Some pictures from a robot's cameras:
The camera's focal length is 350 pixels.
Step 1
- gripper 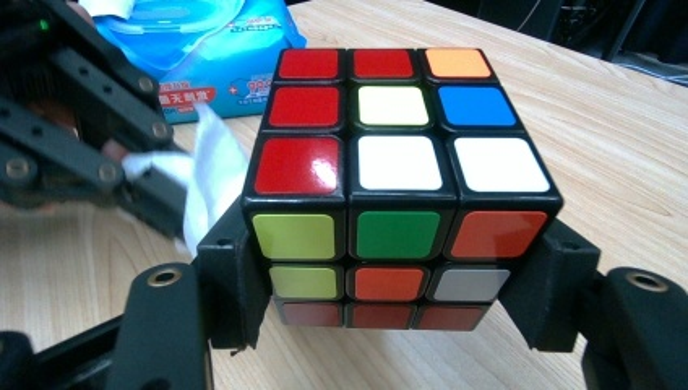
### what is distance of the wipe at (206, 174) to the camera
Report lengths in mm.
Roughly 121 mm from the viewpoint.

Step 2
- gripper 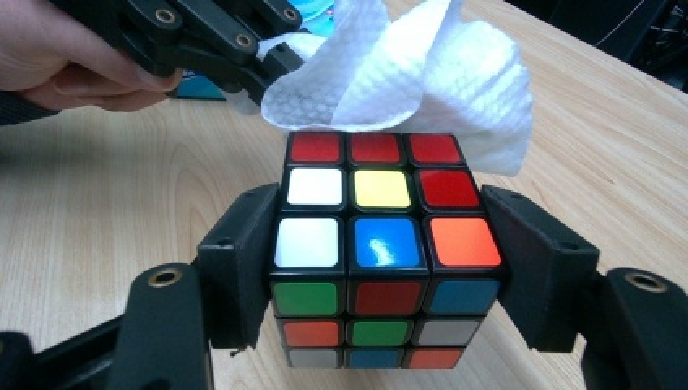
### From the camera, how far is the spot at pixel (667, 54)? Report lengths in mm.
Somewhere near 1359 mm.

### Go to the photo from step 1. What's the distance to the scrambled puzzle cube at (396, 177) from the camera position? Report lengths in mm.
It's 58 mm away.

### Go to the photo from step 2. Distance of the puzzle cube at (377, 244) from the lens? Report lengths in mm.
I'd estimate 75 mm.

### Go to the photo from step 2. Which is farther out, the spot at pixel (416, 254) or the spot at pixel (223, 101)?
The spot at pixel (223, 101) sits farther back.

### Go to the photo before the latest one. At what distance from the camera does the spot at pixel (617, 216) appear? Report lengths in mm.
Depth: 216 mm.

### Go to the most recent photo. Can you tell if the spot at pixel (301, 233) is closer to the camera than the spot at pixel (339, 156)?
Yes

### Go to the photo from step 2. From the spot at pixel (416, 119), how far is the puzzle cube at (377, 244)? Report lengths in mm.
That's roughly 55 mm.

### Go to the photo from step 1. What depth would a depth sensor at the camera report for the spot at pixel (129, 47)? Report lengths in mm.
Its depth is about 255 mm.

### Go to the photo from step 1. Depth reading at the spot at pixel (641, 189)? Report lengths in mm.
Estimated at 233 mm.

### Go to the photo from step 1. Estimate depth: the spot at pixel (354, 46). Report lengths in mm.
Close to 414 mm.

